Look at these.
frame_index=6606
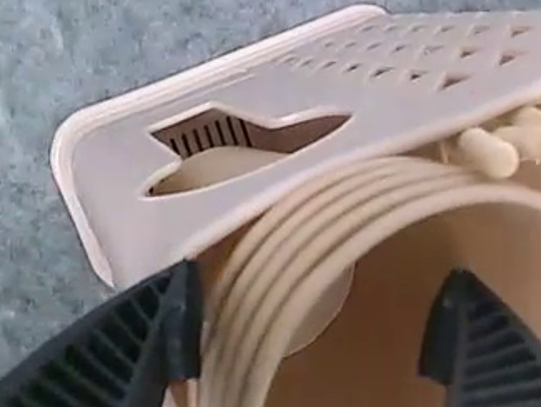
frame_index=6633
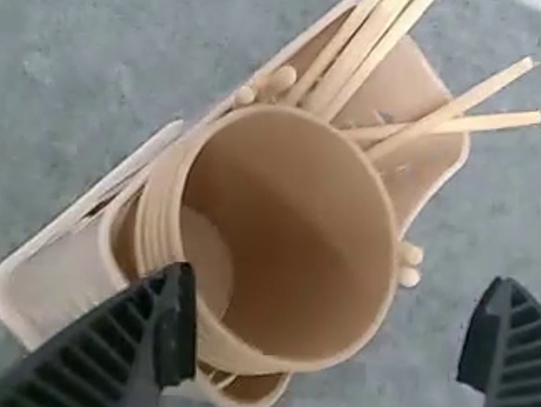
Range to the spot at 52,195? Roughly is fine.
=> 0.36 meters
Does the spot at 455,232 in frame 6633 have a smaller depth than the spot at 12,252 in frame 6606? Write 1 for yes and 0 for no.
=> 0
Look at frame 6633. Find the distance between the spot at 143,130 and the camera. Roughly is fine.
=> 0.39 meters
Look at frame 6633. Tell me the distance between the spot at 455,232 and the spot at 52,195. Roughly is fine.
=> 0.26 meters
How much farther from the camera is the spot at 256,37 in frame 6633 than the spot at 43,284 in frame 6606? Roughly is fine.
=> 0.17 meters
